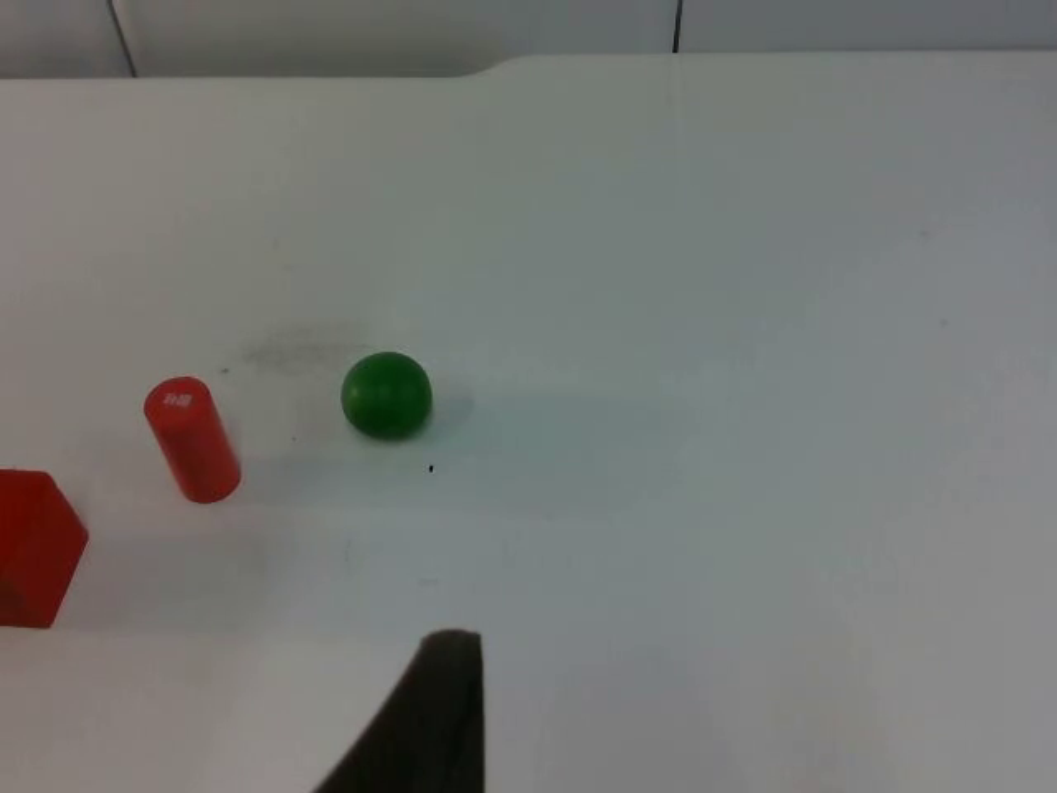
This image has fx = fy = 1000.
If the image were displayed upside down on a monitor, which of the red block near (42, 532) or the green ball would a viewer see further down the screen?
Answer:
The green ball.
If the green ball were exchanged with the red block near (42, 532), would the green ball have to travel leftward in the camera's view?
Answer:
Yes.
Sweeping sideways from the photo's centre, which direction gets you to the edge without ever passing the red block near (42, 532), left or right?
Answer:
Right.
